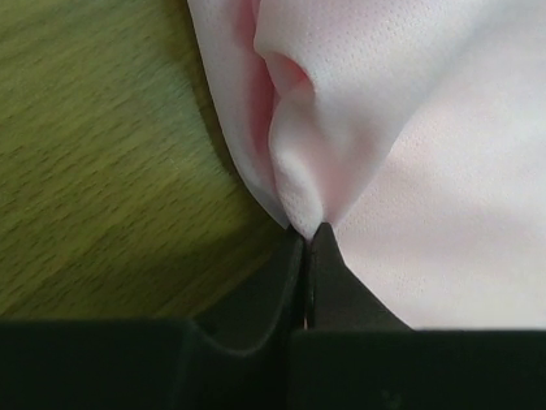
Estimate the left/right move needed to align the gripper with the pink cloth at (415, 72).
2.7 cm right, more or less.
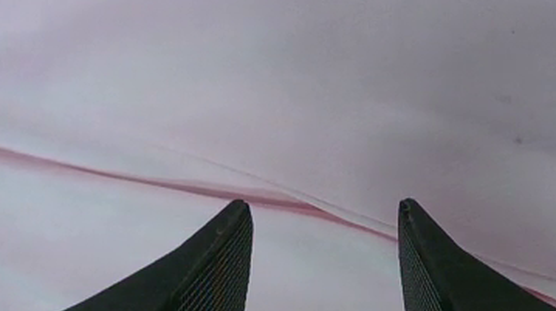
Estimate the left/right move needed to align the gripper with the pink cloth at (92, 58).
8.9 cm left, more or less.
